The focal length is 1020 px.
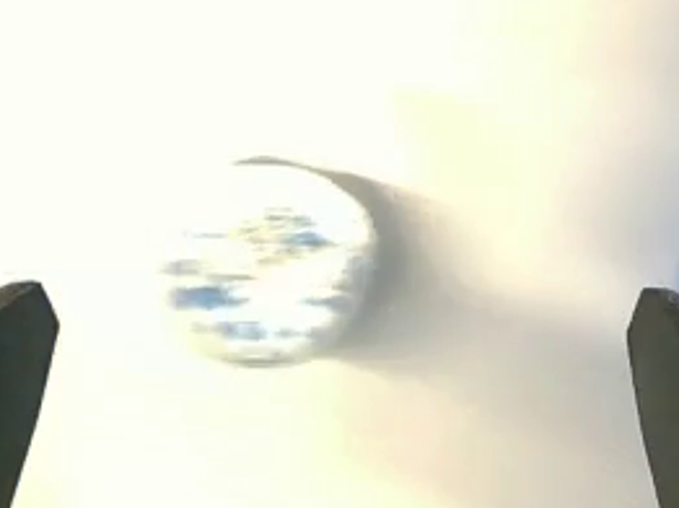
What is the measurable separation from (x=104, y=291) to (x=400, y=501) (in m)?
0.131

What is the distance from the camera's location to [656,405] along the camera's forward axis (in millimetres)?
138

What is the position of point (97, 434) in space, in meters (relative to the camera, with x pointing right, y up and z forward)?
(-0.089, -0.066, 0.382)

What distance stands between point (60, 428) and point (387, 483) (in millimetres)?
122

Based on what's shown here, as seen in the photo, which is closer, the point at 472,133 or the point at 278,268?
the point at 278,268

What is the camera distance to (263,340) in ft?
0.991

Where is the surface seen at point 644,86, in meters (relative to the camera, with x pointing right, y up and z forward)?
(0.108, 0.059, 0.352)

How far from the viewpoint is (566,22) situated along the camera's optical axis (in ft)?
1.165

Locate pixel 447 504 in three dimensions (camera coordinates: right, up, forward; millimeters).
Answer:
(38, -88, 366)

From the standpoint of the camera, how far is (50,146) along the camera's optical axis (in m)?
0.380

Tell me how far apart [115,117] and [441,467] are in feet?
0.570

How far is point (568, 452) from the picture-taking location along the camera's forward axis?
36.0 cm

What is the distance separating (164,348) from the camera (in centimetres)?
37.7

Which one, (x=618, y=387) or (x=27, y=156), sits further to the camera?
(x=27, y=156)

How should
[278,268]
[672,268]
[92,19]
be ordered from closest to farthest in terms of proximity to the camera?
[278,268] < [672,268] < [92,19]

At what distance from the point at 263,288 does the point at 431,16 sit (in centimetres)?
12.5

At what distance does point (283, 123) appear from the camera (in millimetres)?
369

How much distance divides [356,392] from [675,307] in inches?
9.55

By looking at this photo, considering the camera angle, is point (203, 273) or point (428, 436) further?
point (428, 436)

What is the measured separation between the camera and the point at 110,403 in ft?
1.249

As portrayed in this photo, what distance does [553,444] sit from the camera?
1.184ft

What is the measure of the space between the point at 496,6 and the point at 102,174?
15.7cm

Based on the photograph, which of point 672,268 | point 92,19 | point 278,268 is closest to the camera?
point 278,268
